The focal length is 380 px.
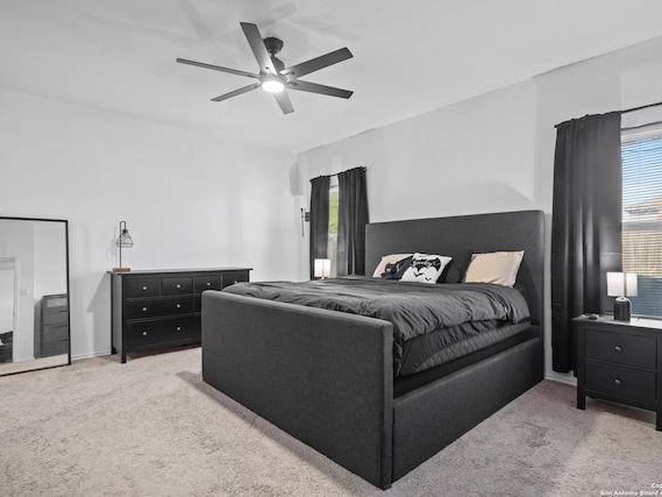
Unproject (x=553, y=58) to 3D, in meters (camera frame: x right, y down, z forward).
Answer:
(1.82, -1.56, 3.13)

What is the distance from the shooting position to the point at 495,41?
286 cm

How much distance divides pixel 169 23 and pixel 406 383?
2745mm

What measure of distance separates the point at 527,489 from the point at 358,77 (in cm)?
321

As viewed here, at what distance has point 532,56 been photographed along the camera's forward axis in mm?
3088

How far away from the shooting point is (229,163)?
5.29 m

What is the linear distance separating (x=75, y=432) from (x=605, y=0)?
168 inches

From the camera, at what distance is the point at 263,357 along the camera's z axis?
2.43 meters

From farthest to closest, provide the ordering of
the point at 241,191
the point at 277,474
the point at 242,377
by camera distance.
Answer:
the point at 241,191, the point at 242,377, the point at 277,474

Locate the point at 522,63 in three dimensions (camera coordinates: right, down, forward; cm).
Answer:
(161, -155, 320)

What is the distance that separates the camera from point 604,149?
298cm

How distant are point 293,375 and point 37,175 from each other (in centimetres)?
351

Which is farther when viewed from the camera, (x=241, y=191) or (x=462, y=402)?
(x=241, y=191)

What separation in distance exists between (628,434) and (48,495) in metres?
3.10

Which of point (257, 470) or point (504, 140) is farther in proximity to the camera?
point (504, 140)

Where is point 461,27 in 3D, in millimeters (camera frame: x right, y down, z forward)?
(911, -1548, 2668)

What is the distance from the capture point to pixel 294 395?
2.17 metres

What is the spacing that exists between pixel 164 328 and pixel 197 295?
0.49 metres

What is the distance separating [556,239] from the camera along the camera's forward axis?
319 cm

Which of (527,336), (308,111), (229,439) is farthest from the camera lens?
(308,111)

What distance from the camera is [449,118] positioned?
13.5ft

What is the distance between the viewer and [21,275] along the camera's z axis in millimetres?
3632

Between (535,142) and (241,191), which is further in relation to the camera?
(241,191)
